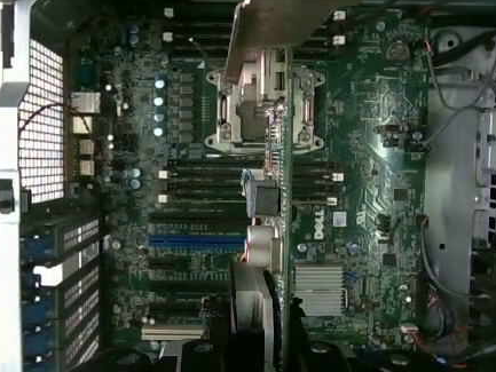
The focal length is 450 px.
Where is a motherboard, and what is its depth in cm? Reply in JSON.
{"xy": [173, 145], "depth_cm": 39.6}
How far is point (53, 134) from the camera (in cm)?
33.8
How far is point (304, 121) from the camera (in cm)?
39.2
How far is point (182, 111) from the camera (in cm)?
39.2
